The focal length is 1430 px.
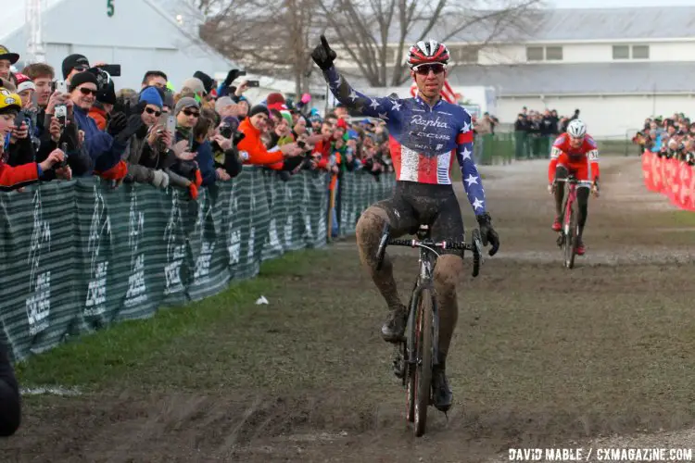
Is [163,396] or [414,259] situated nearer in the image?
[163,396]

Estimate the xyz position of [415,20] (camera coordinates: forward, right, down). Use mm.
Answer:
(73188, 3496, -10820)

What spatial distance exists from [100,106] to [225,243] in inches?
163

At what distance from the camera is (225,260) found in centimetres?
1594

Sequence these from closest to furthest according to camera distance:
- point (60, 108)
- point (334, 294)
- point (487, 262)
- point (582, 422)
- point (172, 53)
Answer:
point (582, 422) < point (60, 108) < point (334, 294) < point (487, 262) < point (172, 53)

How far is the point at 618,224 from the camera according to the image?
94.6 feet

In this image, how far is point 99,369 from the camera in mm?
10094

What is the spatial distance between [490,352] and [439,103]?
2978mm

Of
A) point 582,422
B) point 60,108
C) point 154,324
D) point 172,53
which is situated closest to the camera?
point 582,422

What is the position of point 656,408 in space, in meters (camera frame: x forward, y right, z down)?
(8.64, 1.87, 1.08)

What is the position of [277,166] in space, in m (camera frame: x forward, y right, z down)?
(18.58, -0.91, -0.85)

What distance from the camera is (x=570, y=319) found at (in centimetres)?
1344

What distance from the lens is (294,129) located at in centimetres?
1955

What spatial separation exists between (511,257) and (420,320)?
41.3 ft

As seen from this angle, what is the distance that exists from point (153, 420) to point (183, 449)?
0.83 metres

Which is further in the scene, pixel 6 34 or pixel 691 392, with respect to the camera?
pixel 6 34

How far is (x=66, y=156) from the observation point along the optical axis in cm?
1089

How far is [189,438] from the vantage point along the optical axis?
774 cm

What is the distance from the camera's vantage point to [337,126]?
882 inches

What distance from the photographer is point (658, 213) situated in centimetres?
3247

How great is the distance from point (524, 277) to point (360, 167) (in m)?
8.72

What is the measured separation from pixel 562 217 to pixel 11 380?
51.1ft

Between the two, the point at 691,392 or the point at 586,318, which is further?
the point at 586,318
